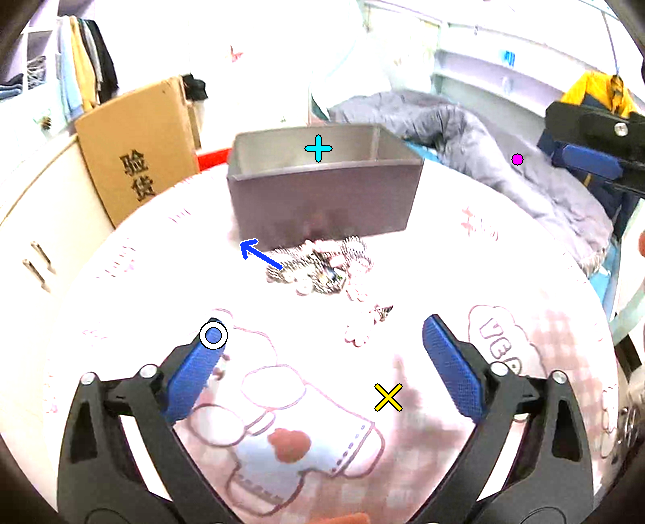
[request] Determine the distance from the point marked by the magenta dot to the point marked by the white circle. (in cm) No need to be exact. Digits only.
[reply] 133
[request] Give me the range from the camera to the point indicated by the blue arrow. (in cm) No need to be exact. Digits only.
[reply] 18
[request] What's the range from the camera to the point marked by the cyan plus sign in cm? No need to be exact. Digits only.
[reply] 24
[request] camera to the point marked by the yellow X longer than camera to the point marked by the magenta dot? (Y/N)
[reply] N
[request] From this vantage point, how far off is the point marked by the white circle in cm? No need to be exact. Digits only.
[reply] 10
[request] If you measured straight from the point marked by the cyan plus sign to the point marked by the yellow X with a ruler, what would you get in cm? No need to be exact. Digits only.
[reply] 22
